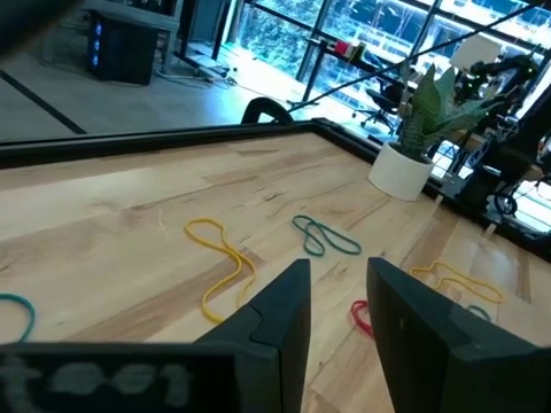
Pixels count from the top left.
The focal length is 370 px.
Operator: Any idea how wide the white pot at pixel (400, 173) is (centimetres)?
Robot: Approximately 9.8 centimetres
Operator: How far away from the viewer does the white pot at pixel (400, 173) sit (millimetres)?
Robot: Approximately 644 millimetres
